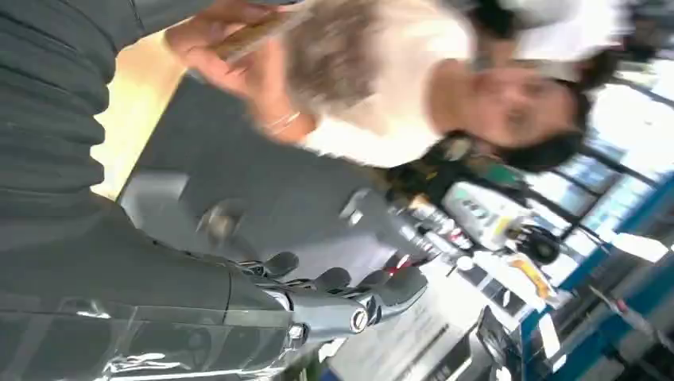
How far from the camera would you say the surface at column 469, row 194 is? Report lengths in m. 1.869m
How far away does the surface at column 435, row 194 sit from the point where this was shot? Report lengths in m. 2.045m
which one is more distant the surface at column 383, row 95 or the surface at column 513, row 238 the surface at column 513, row 238
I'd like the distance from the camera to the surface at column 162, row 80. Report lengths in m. 0.537m
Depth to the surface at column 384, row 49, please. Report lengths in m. 0.760m
